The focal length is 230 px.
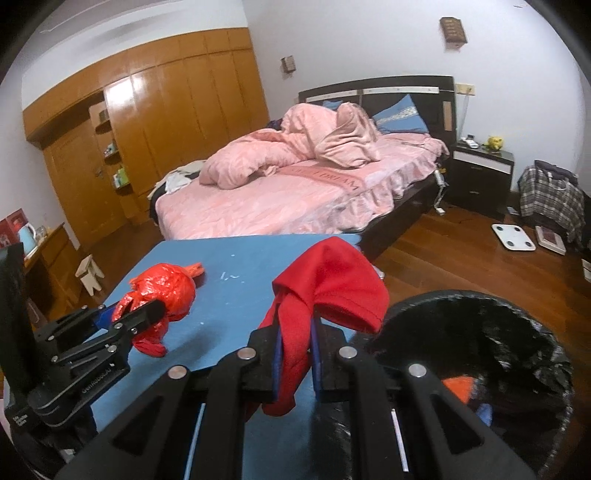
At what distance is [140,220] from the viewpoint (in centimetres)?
266.4

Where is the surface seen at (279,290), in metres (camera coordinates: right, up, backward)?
(-0.009, -0.020, -0.119)

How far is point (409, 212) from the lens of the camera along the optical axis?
4.058 feet

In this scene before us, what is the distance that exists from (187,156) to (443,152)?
3.07 m

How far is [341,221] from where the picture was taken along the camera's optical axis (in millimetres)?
887

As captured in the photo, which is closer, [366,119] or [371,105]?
[366,119]

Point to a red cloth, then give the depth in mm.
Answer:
(329,292), 120 mm

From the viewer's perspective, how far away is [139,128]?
2119 millimetres

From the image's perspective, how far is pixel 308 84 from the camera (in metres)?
2.31

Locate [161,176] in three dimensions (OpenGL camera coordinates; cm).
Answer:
(-184.4, 104.6, -260.5)

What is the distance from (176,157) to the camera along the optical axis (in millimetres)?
2646

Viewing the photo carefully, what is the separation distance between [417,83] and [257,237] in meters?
2.02

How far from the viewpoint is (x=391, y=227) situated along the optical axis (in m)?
1.14

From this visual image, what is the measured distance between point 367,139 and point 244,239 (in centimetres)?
89.3

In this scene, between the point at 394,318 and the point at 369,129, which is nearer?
the point at 394,318

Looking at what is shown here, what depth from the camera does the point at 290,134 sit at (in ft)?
4.03

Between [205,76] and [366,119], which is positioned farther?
[205,76]

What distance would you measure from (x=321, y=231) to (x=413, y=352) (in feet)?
2.00

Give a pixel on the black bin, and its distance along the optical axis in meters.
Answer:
[465,299], 0.260 meters
